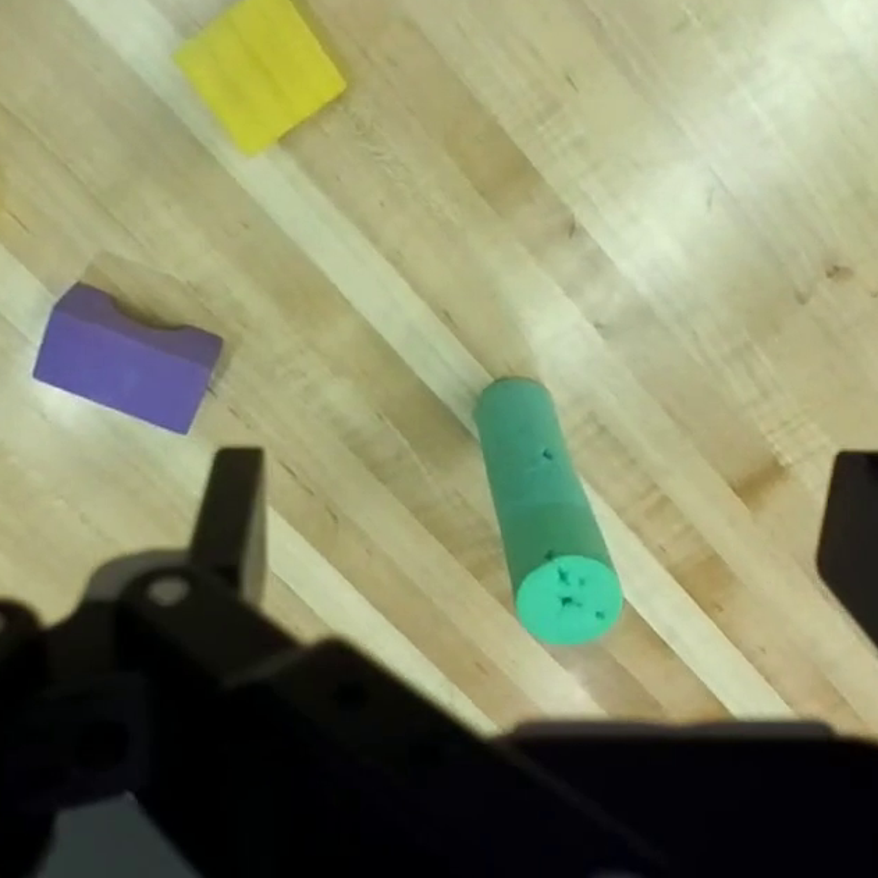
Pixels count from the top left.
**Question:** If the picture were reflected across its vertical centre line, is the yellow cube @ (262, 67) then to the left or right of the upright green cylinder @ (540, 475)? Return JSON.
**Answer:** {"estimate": "right"}

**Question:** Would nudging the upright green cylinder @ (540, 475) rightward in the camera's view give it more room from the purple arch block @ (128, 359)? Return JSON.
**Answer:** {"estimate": "yes"}

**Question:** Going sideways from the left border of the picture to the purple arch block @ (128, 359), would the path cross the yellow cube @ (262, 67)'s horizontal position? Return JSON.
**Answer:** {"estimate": "no"}

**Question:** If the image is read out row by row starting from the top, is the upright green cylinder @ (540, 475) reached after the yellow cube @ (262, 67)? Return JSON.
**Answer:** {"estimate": "yes"}

